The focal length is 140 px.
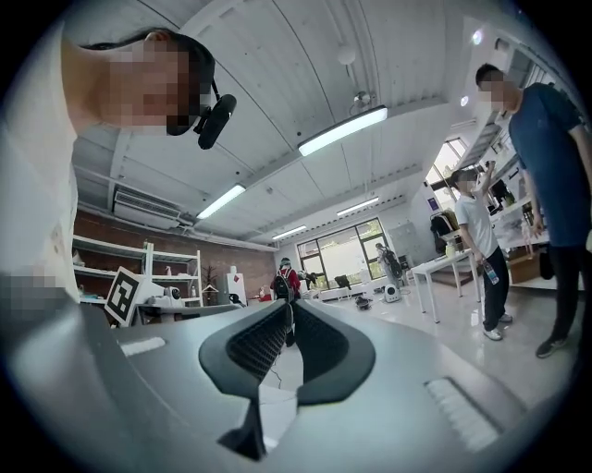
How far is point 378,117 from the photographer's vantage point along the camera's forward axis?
119.8cm

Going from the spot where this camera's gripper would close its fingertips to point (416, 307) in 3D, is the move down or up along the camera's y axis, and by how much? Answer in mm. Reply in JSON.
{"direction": "down", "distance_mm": 1297}

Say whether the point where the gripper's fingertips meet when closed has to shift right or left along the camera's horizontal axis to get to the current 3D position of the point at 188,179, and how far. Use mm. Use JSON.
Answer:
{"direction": "left", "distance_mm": 1733}

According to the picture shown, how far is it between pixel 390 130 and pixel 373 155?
59.5cm

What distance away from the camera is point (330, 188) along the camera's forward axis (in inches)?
124.28

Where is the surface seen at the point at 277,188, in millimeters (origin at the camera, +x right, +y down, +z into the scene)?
(-330, -881, 2782)

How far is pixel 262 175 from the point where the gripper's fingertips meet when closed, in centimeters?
228.7

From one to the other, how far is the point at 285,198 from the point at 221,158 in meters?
1.671

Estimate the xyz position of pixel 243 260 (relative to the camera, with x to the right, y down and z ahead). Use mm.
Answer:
(-1712, 989, 4560)

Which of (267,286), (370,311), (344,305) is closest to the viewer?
(370,311)

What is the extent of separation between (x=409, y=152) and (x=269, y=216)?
3738 mm

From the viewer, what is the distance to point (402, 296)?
8.893ft

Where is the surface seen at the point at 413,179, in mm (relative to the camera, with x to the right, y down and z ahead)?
(3501, -1543, 3257)

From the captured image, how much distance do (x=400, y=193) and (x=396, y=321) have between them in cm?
423.8

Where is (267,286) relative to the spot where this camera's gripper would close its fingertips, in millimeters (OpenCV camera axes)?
(-1010, 2075, 5056)

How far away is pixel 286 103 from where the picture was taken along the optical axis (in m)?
1.253

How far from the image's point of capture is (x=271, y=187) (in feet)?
8.815

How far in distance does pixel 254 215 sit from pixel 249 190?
1.092m

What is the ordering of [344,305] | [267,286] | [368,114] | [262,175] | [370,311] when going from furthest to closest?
[267,286] > [344,305] > [370,311] > [262,175] > [368,114]

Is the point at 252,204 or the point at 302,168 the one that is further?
the point at 252,204

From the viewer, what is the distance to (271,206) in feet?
11.085

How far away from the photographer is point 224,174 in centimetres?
206.4

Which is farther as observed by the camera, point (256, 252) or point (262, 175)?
point (256, 252)

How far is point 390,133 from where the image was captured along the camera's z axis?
1791 mm

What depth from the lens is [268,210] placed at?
3.506 m

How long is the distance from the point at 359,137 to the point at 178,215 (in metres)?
3.583
